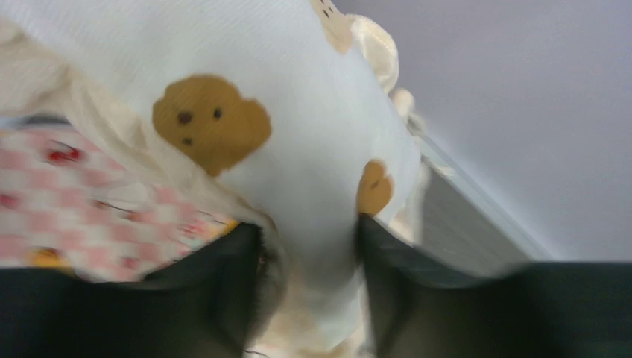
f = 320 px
How far are the spot seen at (74, 216) and pixel (589, 195) from each other? Tell me briefly.

About 48cm apart.

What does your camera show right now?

A white cloth with a printed pattern hangs between two dark gripper fingers, with a pink and white checkered surface behind it on the left and a plain pale grey surface on the right.

What is the depth separation between pixel (297, 36) and pixel (427, 102), the farther of the two? Tell me briefly.

Approximately 25cm.

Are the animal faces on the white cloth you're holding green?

No, they're brown.

Depth of pixel (405, 33) from the viewer? Tell me briefly.

Roughly 30cm.

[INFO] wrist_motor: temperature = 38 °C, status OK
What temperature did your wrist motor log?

The wrist motor logged 38 °C.

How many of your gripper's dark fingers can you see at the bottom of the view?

Two.

